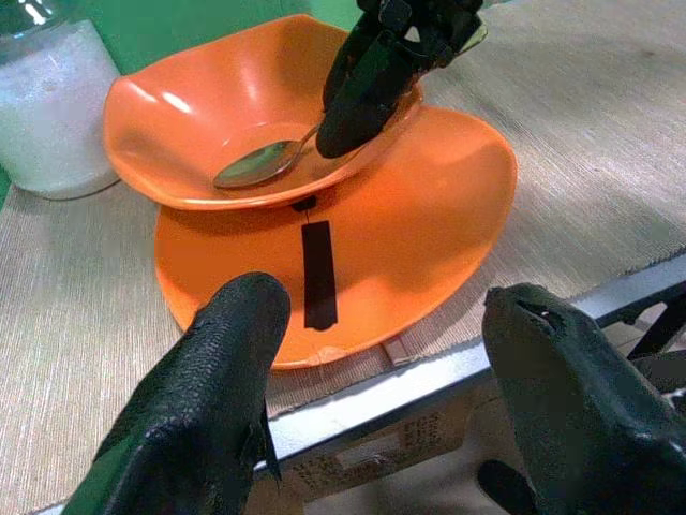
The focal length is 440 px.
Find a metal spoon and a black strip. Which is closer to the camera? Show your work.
Metal spoon: pixel (274, 158), depth: about 29.6 cm
Black strip: pixel (317, 252), depth: about 25.2 cm
Comparison: 25.2 < 29.6
Closer: black strip
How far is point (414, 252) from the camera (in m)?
0.240
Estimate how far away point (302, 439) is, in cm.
19.7
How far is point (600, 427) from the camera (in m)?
0.060
